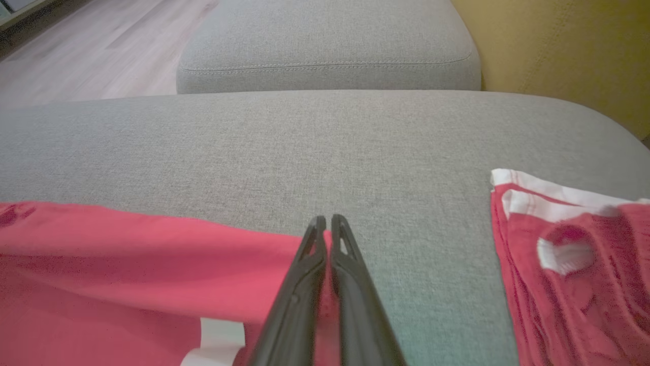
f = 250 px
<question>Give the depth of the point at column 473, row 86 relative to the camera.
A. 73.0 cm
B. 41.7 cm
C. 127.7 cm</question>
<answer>B</answer>
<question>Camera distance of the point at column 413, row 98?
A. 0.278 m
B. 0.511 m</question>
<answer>A</answer>
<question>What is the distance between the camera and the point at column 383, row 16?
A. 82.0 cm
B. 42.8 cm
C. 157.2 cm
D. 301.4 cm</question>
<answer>B</answer>
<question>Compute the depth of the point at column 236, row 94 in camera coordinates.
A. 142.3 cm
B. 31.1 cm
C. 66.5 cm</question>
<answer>B</answer>
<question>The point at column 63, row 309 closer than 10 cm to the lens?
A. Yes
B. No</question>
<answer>B</answer>
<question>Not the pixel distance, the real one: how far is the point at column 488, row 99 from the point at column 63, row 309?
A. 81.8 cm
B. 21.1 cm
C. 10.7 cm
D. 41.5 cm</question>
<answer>D</answer>
